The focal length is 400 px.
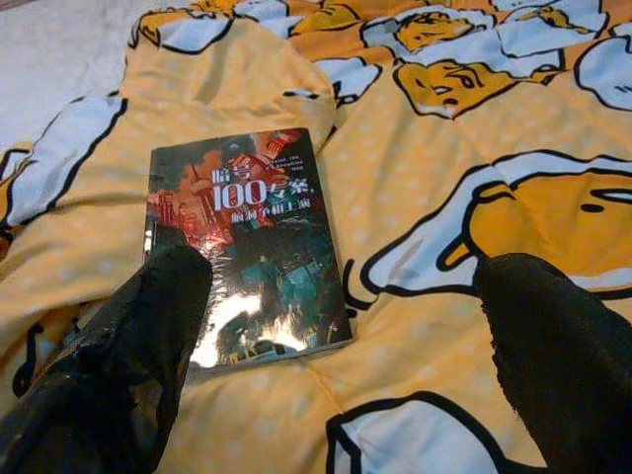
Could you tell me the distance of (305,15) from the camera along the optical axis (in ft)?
2.31

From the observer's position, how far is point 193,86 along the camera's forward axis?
1.446 feet

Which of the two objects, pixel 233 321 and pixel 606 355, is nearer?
pixel 606 355

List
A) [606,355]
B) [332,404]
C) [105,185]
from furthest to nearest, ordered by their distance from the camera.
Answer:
1. [105,185]
2. [332,404]
3. [606,355]

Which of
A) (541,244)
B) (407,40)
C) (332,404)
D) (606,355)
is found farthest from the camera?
(407,40)

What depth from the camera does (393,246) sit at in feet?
0.91

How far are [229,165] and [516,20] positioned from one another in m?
0.44

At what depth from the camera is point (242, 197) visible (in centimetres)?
32.0

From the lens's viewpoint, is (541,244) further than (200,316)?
Yes

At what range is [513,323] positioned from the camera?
8.7 centimetres

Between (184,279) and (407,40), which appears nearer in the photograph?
(184,279)

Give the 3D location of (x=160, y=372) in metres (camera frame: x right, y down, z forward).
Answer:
(-0.027, 0.024, 0.069)

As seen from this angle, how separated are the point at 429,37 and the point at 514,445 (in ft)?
1.74

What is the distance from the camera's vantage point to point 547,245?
0.26m

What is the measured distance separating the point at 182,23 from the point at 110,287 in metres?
0.35

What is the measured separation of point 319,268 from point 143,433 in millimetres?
213

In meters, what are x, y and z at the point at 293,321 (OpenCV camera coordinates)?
(-0.014, 0.056, 0.256)

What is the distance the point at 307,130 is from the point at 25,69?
2.304 feet

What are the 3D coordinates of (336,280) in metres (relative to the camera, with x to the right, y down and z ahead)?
(0.014, 0.031, 0.267)

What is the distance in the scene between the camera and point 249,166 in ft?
1.10

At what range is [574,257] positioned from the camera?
0.811ft

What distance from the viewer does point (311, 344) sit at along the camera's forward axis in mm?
245

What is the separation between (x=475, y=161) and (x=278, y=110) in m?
0.19
